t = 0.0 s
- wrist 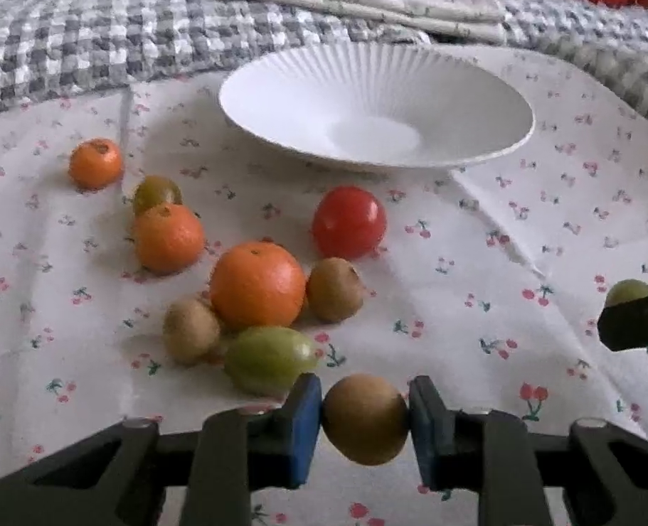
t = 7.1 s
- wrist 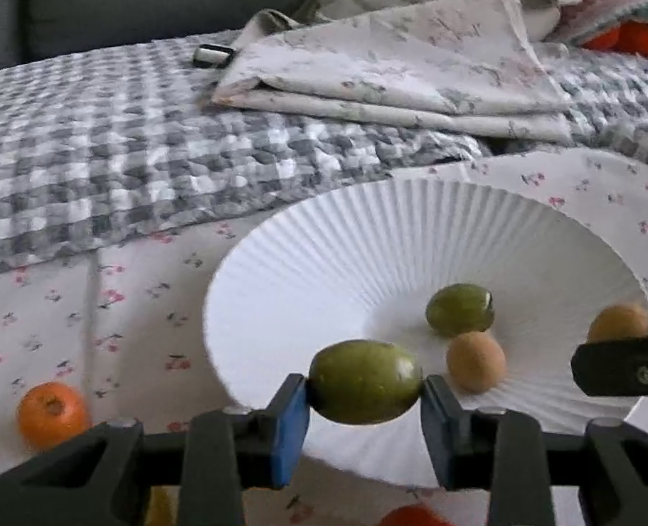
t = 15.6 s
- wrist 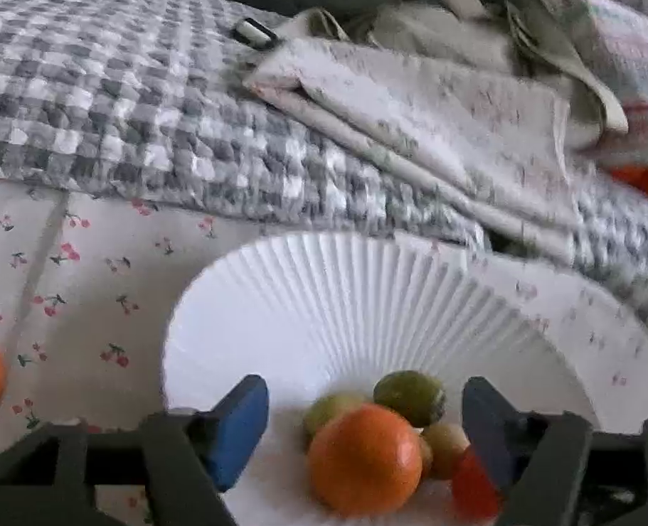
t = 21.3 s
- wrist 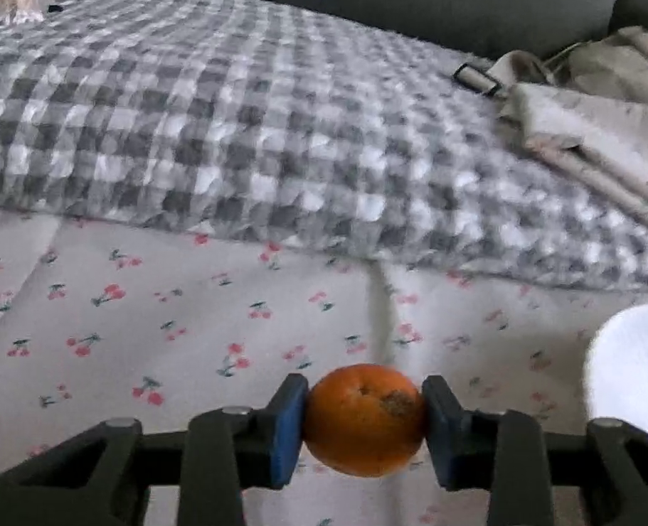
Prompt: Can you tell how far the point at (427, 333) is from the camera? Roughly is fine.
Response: 11 inches

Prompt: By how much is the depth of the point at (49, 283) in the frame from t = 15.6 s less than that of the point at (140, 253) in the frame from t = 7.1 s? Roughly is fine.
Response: 4 inches

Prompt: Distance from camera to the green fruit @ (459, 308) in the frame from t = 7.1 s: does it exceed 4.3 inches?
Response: Yes

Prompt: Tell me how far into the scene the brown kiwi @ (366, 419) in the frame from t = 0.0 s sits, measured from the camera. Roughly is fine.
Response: 5 inches

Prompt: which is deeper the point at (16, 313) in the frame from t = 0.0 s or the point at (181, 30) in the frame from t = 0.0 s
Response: The point at (181, 30) in the frame from t = 0.0 s

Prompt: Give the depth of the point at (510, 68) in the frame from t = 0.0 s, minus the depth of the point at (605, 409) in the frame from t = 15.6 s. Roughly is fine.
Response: 7 inches

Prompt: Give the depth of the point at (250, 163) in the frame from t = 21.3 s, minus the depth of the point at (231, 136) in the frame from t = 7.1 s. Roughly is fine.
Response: -4 inches

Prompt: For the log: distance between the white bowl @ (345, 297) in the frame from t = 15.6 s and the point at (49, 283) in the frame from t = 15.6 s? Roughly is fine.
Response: 6 inches

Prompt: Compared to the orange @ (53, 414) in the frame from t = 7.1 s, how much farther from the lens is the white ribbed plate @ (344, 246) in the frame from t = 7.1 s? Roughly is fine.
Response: 4 inches

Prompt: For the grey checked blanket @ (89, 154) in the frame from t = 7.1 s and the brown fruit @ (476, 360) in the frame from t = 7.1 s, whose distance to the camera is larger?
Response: The grey checked blanket

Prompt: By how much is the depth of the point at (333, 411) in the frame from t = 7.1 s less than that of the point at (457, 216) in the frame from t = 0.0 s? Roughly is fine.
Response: 7 inches

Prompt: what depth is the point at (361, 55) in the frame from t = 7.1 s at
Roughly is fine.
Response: 21 inches

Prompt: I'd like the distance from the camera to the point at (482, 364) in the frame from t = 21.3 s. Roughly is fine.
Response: 10 inches

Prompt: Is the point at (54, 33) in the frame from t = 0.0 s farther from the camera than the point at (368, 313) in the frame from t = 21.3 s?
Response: Yes

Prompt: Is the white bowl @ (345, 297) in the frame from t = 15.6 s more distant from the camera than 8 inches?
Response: Yes

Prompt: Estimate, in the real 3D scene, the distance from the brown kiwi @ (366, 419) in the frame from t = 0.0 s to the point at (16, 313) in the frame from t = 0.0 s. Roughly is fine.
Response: 8 inches

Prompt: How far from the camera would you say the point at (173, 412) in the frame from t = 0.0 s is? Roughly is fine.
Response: 8 inches

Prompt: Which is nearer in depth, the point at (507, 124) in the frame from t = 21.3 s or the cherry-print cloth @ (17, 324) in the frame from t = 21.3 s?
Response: The cherry-print cloth @ (17, 324) in the frame from t = 21.3 s

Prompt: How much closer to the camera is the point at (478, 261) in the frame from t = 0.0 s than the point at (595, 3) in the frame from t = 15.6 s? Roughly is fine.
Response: 13 inches

